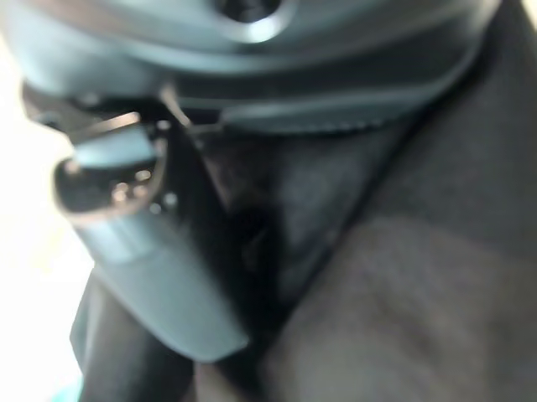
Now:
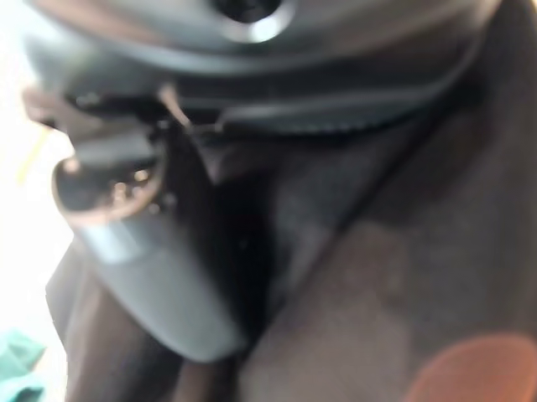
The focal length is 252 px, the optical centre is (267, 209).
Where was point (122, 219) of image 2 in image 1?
moved
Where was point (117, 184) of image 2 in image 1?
moved
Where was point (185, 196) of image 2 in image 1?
on the gripper
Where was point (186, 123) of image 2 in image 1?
on the gripper
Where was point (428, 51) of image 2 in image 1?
on the gripper
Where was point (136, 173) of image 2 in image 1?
moved
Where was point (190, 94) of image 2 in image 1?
on the gripper
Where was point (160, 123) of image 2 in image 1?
on the gripper
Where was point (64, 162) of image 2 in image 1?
on the gripper
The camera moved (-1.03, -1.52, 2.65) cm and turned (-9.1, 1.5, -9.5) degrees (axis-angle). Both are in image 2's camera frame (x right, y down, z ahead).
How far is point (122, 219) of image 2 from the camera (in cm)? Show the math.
Match in image 1: it moved, so can't triangulate
Depth by eye ≈ 6.5 cm
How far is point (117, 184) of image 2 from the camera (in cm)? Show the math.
Match in image 1: it moved, so can't triangulate
Depth by eye ≈ 6.7 cm
